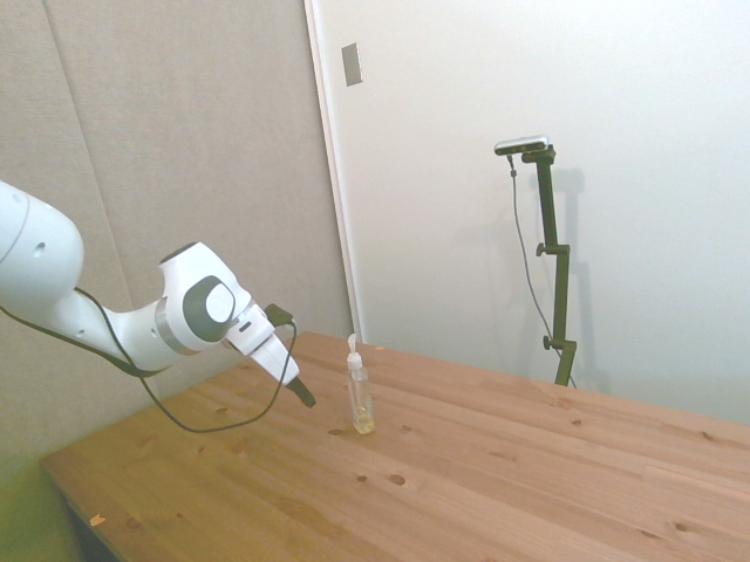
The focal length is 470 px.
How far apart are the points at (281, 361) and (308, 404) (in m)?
0.138
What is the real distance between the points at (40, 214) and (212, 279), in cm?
24.5
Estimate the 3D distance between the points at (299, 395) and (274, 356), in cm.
11.8
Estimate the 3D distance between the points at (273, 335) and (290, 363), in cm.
5.2
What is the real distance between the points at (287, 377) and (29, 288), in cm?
37.2
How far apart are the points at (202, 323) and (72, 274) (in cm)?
17.5
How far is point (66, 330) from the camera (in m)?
0.583
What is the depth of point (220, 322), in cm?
66.0
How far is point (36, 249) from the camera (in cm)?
45.5
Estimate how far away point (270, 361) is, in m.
0.722
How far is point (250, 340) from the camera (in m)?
0.713
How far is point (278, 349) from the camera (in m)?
0.728
